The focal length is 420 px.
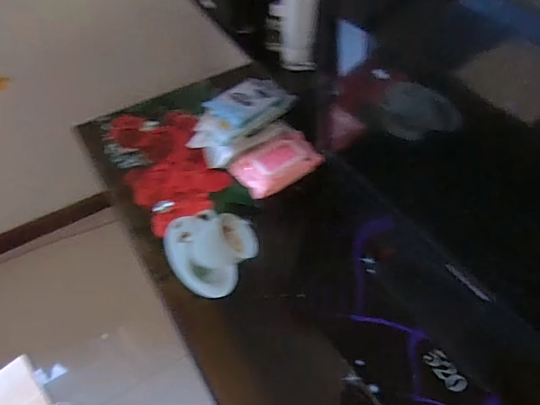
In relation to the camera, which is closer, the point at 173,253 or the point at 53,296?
the point at 173,253

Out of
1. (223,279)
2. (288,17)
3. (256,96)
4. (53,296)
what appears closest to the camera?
(288,17)

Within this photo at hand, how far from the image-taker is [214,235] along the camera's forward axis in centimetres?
74.3

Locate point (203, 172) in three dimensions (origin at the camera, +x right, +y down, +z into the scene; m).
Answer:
(-0.129, -0.059, 0.817)

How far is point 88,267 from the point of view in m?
2.358

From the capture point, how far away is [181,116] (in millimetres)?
956

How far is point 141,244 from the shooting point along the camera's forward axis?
2.533ft

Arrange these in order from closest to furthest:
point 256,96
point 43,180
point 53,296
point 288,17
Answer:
point 288,17, point 256,96, point 43,180, point 53,296

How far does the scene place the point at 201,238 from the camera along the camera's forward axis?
737mm

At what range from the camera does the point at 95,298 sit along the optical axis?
245.4 cm

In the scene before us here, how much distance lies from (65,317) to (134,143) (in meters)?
1.819

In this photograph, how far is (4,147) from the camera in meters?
1.533

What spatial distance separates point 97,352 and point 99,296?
353 mm

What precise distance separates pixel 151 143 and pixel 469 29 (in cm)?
67.9

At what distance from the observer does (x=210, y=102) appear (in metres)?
0.810

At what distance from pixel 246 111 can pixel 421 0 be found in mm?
430

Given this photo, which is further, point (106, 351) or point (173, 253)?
point (106, 351)

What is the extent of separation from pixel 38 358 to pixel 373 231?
221.9cm

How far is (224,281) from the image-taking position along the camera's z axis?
0.691m

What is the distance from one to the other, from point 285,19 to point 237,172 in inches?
11.27

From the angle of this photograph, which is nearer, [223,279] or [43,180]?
[223,279]

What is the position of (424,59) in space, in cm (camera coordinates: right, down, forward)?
(32.5, -30.1, 87.0)

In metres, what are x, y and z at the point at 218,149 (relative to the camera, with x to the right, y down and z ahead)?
(-0.098, -0.101, 0.792)
